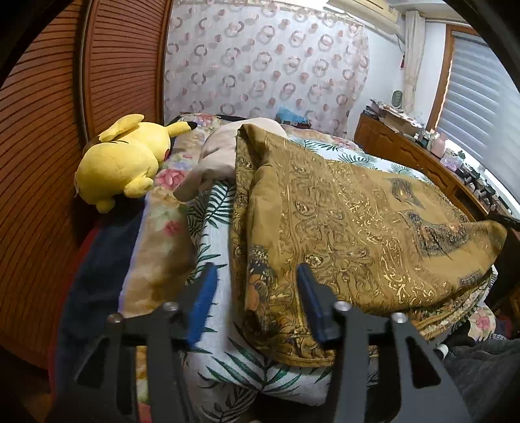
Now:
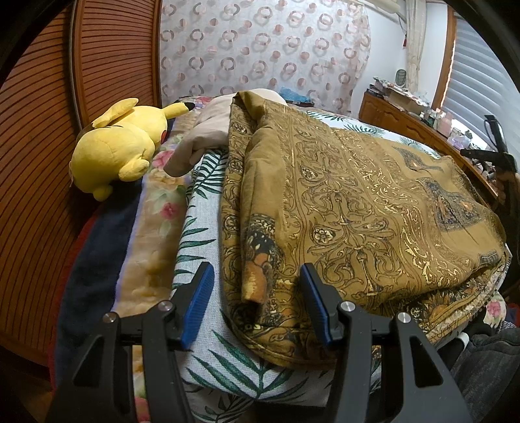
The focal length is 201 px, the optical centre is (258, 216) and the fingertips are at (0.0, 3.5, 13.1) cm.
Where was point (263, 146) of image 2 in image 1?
[263, 184]
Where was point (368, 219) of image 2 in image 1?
[351, 248]
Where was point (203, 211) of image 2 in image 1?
[215, 240]
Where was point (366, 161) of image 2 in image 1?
[355, 194]
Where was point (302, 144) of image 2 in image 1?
[297, 180]
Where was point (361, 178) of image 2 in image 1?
[348, 211]
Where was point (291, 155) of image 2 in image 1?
[287, 191]
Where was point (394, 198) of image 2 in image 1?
[376, 230]
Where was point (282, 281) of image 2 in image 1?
[275, 296]
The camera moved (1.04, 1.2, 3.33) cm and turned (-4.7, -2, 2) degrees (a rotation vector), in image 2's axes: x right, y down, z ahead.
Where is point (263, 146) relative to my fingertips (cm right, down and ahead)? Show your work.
Match in image 1: (263, 184)
Lens distortion: too large to triangulate
Depth by eye ≈ 16.4 cm
Right of the camera ≈ 0.4 cm
Down from the camera ≈ -5.9 cm
Offset = (right, down, depth) - fingertips = (0.4, -5.9, 16.4) - (0.0, 3.5, 13.1) = (0.4, -9.4, 3.3) cm
Is that point where the fingertips would close? no
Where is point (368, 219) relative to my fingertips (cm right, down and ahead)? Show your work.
Match in image 1: (351, 248)
Lens distortion: too large to triangulate
Depth by eye ≈ 14.5 cm
Right of the camera ≈ 8.9 cm
Down from the camera ≈ 0.3 cm
Offset = (right, down, depth) - fingertips = (8.9, 0.3, 14.5) - (0.0, 3.5, 13.1) = (8.9, -3.2, 1.4) cm
Is that point where the fingertips would close? no
